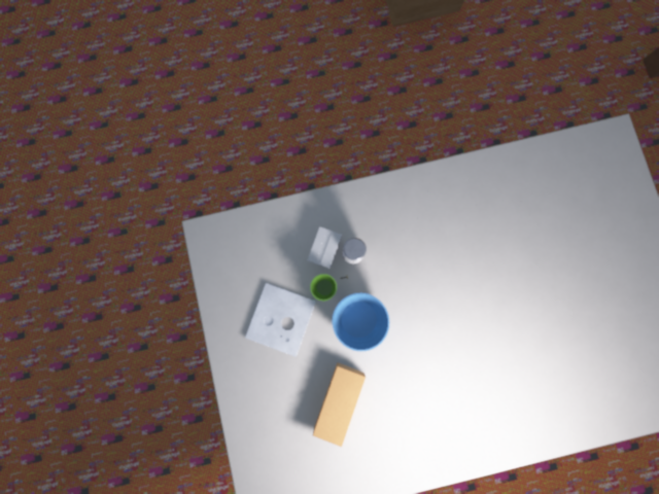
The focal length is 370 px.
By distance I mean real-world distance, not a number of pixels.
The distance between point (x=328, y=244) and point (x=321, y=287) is 138 mm.
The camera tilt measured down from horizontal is 83°.
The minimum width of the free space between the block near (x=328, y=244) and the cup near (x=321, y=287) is 27 mm.
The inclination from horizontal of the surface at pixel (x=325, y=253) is 6°.
